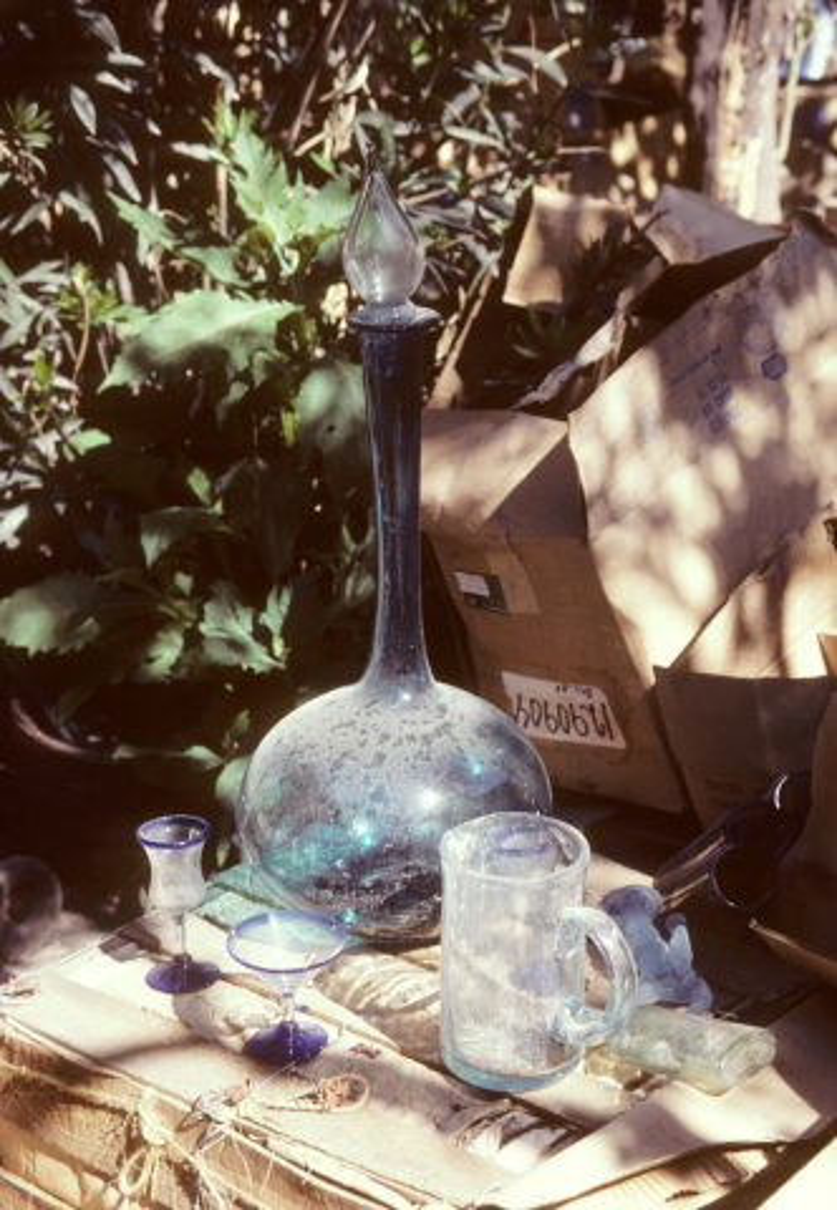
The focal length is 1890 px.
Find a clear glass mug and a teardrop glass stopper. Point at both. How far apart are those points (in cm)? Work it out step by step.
Clear glass mug: at (523, 954), depth ≈ 102.8 cm
Teardrop glass stopper: at (381, 243), depth ≈ 110.7 cm
Difference across the image ≈ 40.9 cm
Depth difference = 110.7 - 102.8 = 7.9 cm
Distance = √(difference across the image² + depth difference²) = √(40.9² + 7.9²) = 41.7 cm
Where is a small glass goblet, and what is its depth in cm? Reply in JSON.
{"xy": [177, 893], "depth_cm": 113.8}
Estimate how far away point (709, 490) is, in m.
1.375
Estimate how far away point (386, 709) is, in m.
1.177
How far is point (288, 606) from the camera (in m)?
1.693
